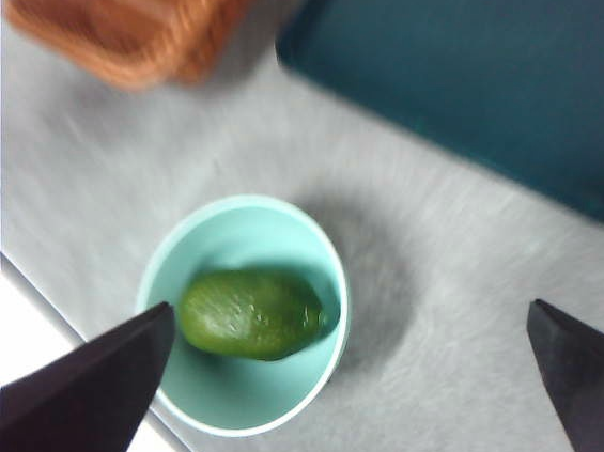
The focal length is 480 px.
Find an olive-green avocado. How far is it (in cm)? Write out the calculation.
Position in the image: (252, 315)
Opposite edges: (251, 358), (254, 267)
Size in the image = √((254 − 251)² + (358 − 267)²) = 91 px
Actual size ≈ 4.8 cm
Depth = focal length × actual size / size in the image = 480 × 4.8 / 91 = 25.3 cm
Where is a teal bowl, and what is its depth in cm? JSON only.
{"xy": [236, 239], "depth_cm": 29.0}
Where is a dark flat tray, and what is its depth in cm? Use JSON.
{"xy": [481, 51], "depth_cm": 30.0}
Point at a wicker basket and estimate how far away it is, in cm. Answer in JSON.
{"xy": [138, 19], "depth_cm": 39.0}
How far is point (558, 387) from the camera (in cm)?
10.6
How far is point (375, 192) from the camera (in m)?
0.30
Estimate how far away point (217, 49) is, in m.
0.36
